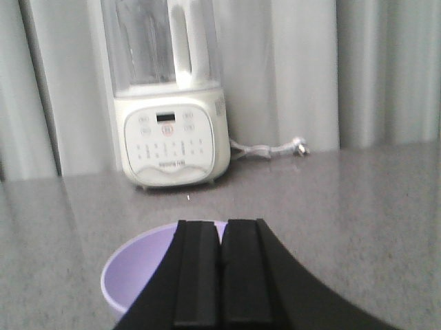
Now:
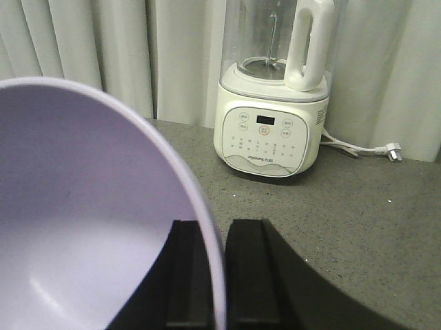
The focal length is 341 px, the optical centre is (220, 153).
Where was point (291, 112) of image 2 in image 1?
[189, 102]
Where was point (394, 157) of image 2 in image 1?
[303, 150]
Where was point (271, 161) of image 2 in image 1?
[183, 163]
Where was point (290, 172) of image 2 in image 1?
[206, 172]
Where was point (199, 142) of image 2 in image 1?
[107, 180]
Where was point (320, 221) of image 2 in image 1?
[246, 204]
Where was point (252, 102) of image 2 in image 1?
[148, 102]
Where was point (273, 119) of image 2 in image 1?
[172, 115]
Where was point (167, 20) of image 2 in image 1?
[51, 63]
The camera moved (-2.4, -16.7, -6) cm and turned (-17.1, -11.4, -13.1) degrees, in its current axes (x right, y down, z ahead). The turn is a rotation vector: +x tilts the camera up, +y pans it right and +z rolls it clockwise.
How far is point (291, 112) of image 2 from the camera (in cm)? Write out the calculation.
Same point in image 1: (189, 102)
Lens distortion: small
Corrected for the turn = (189, 102) rotated by (17.1, 11.4, 13.1) degrees = (284, -9)
Shift in y = -9 - 112 = -121 px
Pixels from centre = -9 - 153 = -162 px
Depth = (focal length * move down - pixels from centre * move ahead) / shift = (341 * (-16.7) - (-162) * (-6)) / (-121) = (-5694.7 - 972) / (-121) = -6666.7 / (-121) = 55.1 cm
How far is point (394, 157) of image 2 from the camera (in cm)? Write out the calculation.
Same point in image 1: (303, 150)
Lens distortion: small
Corrected for the turn = (303, 150) rotated by (17.1, 11.4, 13.1) degrees = (396, 71)
Shift in y = 71 - 157 = -86 px
Pixels from centre = 71 - 153 = -82 px
Depth = (focal length * move down - pixels from centre * move ahead) / shift = (341 * (-16.7) - (-82) * (-6)) / (-86) = (-5694.7 - 492) / (-86) = -6186.7 / (-86) = 71.9 cm
